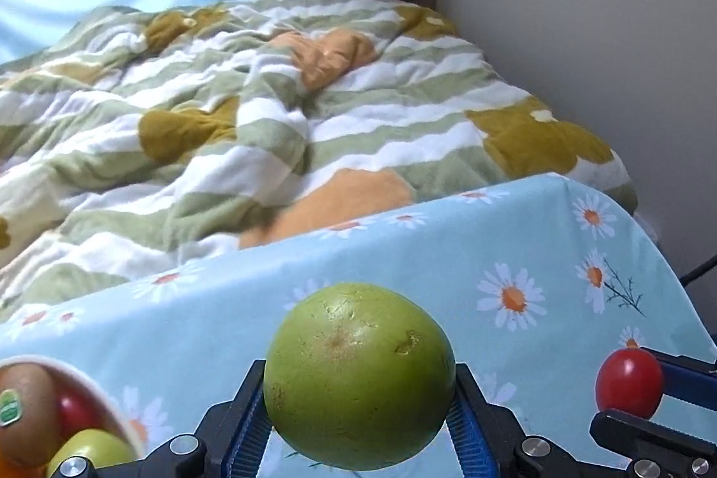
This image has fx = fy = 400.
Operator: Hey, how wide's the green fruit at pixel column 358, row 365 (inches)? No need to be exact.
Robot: The width across the green fruit at pixel column 358, row 365 works out to 2 in.
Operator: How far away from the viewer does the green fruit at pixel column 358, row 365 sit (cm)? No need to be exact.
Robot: Looking through the camera, the green fruit at pixel column 358, row 365 is about 9 cm away.
